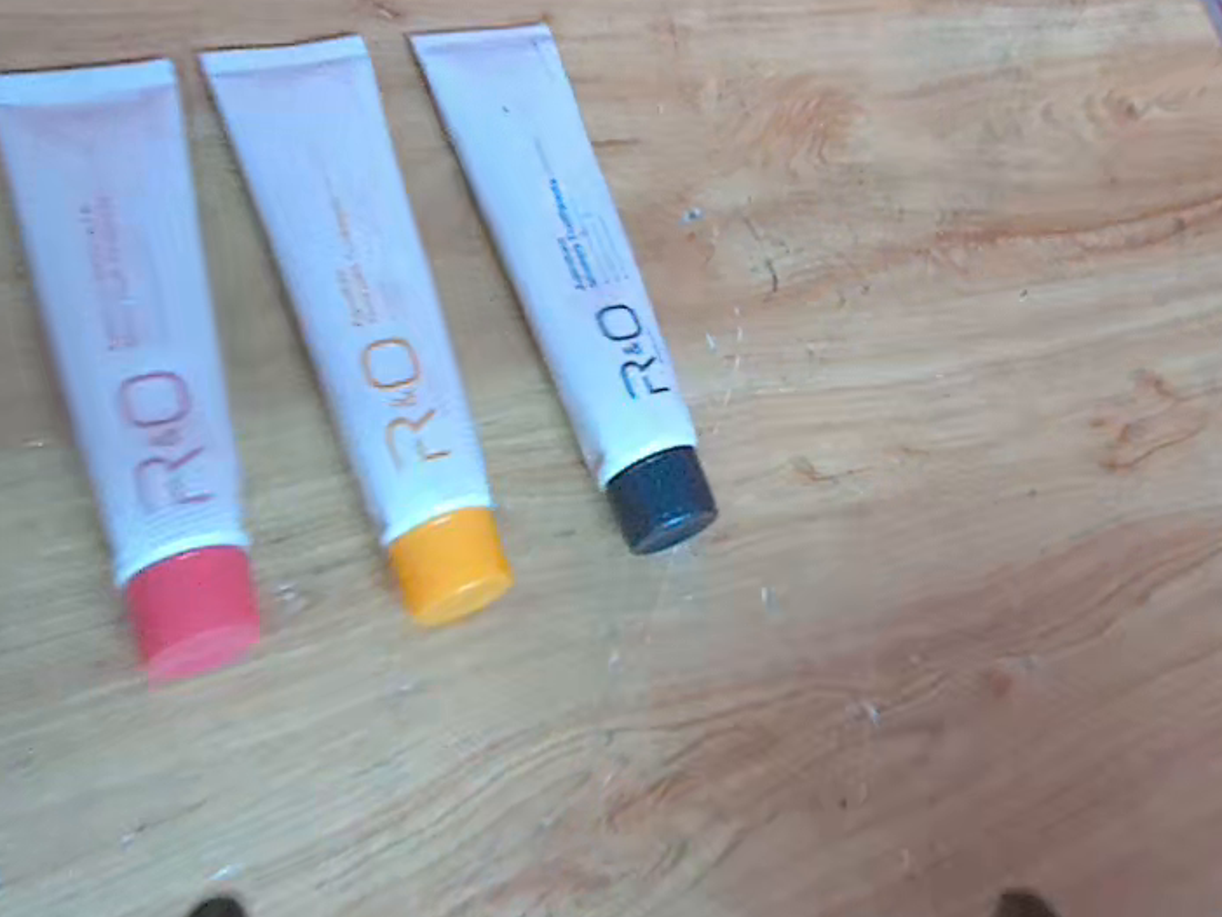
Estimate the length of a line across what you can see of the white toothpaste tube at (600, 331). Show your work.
True span ≈ 17.1 cm
Endpoints: (478, 32), (685, 539)
Span in the image = sqrt((685 - 478)^2 + (539 - 32)^2) = 548 px
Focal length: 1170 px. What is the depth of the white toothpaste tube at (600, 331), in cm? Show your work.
Depth = focal length * true span / span in the image = 1170 * 17.1 / 548 = 36.5 cm
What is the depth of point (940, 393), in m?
0.401
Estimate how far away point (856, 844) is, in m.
0.323
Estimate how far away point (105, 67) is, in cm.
34.1
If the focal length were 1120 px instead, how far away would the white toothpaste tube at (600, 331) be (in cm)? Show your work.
Depth = focal length * true span / span in the image = 1120 * 17.1 / 548 = 34.9 cm
